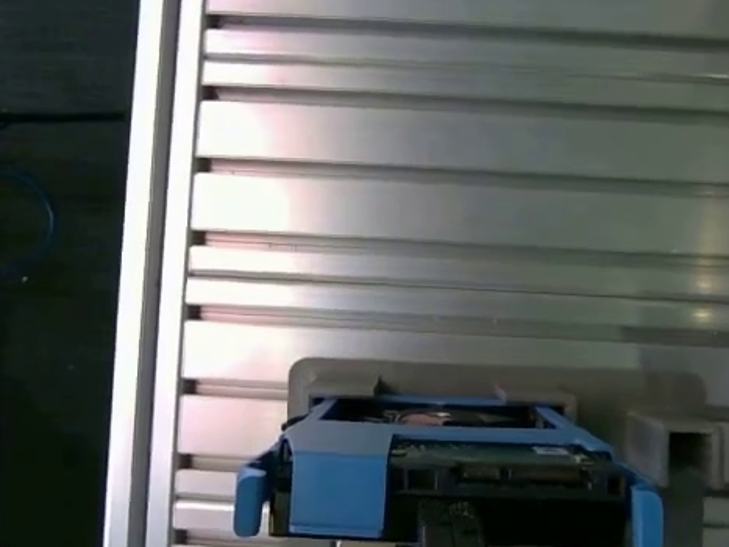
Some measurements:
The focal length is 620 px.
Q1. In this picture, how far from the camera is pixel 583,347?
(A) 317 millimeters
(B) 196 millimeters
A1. (A)

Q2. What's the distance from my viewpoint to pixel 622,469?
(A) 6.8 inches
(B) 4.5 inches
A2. (A)

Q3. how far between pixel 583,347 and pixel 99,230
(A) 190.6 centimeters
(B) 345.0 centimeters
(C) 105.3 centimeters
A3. (C)

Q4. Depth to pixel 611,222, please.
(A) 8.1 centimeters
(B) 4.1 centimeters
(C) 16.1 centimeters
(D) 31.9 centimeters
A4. (D)

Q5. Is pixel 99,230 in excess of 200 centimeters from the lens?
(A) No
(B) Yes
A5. (A)

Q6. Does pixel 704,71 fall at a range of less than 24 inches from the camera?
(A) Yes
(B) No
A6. (A)

